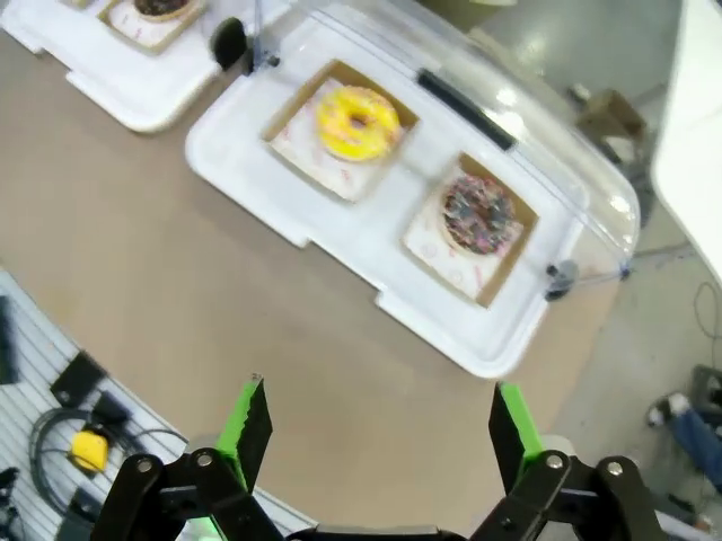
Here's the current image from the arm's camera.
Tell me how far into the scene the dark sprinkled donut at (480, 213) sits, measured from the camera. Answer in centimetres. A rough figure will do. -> 45 centimetres.
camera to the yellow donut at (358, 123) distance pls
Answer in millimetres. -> 454 millimetres.
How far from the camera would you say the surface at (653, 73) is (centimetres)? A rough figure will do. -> 184 centimetres.
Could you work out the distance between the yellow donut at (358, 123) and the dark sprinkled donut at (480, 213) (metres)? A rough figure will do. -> 0.18 metres.
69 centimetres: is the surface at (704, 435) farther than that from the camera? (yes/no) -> Yes.
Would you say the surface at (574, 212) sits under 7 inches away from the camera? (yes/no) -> No.
